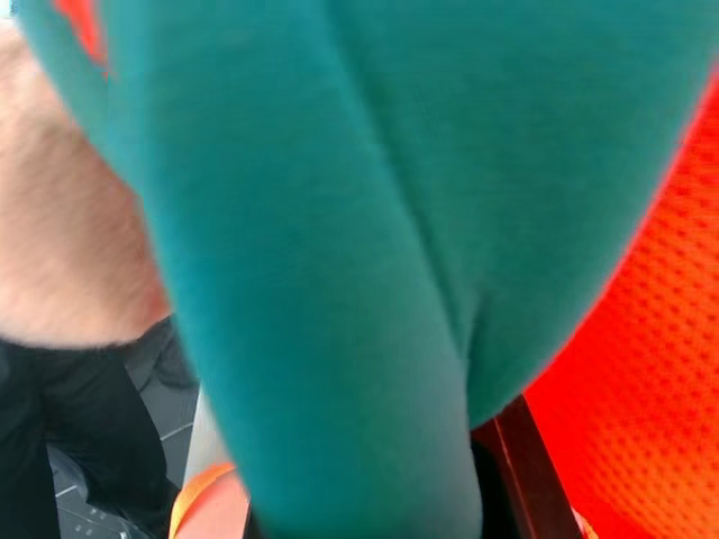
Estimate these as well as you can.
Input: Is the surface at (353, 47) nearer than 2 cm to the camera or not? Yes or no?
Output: No.
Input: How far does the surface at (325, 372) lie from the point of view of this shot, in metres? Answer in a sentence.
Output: From the lens, the surface at (325, 372) is about 0.051 m away.
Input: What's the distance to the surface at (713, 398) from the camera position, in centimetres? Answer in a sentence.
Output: From the viewpoint of this photo, the surface at (713, 398) is 14.9 cm away.
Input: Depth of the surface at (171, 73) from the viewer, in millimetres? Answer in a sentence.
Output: Looking through the camera, the surface at (171, 73) is about 48 mm away.
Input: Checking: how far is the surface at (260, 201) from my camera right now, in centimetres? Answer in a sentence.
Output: From the lens, the surface at (260, 201) is about 4.9 cm away.
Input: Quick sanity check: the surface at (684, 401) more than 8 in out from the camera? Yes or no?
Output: No.
